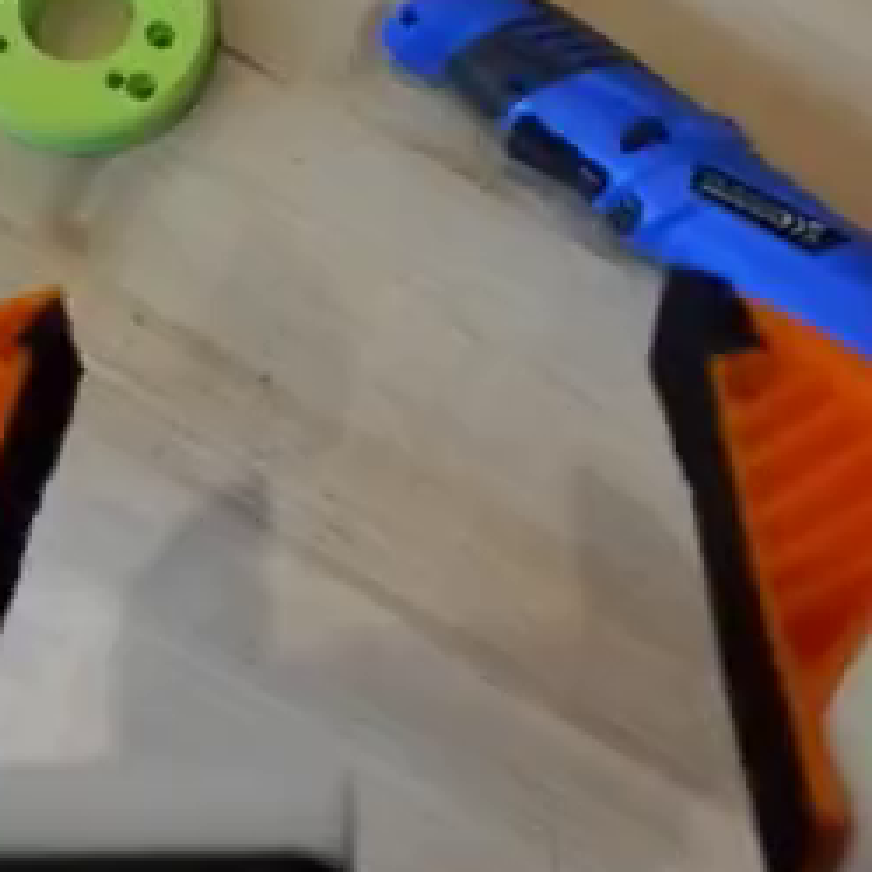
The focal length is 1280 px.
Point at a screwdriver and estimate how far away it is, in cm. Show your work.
Position in the image: (681, 180)
Endpoints: (645, 258), (742, 134)
Span in pixels = sqrt((742 - 645)**2 + (258 - 134)**2) = 157 px
Physical span ~ 5.1 cm
Distance from the camera = focal length * physical span / span in pixels = 1280 * 5.1 / 157 = 41.6 cm
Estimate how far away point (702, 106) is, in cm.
46.1
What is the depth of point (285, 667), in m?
0.396
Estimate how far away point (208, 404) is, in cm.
41.9
